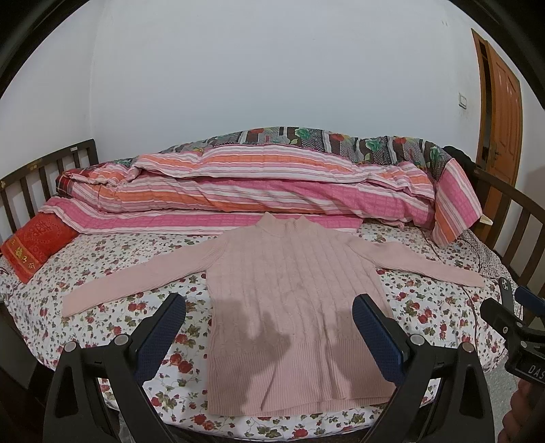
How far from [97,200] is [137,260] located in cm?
40.3

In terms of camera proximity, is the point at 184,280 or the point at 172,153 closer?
the point at 184,280

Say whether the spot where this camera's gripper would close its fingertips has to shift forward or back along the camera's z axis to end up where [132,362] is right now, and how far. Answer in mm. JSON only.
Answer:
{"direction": "back", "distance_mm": 75}

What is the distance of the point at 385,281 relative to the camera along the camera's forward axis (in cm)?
40.6

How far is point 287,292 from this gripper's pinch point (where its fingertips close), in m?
0.276

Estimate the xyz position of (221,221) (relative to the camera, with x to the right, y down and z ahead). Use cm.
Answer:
(-14.5, -4.5, 62.1)

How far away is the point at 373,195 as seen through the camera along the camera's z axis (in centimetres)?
59.5

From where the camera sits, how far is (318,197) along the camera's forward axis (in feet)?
1.993

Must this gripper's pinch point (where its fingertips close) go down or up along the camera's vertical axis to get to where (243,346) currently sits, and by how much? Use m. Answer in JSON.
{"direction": "down", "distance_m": 0.133}

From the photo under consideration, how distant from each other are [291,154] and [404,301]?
517 mm

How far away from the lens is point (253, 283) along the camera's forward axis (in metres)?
0.417

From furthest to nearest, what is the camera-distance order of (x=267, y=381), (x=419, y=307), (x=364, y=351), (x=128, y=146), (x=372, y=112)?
(x=128, y=146)
(x=372, y=112)
(x=419, y=307)
(x=364, y=351)
(x=267, y=381)

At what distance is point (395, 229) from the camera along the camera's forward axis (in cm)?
63.7

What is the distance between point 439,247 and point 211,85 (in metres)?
1.111

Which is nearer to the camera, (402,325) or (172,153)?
(402,325)

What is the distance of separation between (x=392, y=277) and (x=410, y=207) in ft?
1.080

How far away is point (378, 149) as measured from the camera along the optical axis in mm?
663

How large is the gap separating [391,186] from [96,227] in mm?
1039

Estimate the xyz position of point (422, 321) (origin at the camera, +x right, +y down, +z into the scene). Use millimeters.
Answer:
(294, 162, 297)

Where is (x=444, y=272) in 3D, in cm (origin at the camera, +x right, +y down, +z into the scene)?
(46.9, 9.7, 41.1)

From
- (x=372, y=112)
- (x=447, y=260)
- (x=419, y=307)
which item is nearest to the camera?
(x=419, y=307)

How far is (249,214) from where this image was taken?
646 mm

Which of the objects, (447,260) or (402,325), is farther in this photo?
(447,260)

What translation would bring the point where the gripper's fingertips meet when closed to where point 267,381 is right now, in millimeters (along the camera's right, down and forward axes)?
(-2, 167, 112)

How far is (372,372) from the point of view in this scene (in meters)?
0.244

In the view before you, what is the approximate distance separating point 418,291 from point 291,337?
0.305 m

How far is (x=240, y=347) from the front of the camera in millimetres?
289
